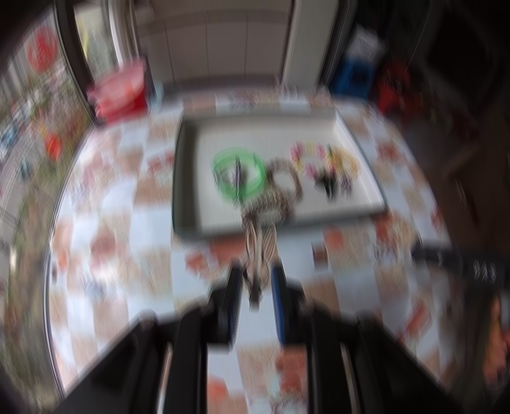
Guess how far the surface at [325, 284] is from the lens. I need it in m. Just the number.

0.225

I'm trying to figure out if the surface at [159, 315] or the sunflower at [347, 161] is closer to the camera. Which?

surface at [159, 315]

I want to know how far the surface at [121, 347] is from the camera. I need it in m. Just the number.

0.047

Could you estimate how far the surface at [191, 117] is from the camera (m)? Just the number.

0.285

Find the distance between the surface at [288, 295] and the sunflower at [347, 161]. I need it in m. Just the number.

0.297

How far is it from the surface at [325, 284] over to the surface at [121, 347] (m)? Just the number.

0.225

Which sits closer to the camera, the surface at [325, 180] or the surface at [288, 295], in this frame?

surface at [288, 295]

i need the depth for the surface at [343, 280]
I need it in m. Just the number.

0.228

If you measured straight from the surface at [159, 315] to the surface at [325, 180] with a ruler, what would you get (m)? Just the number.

0.284

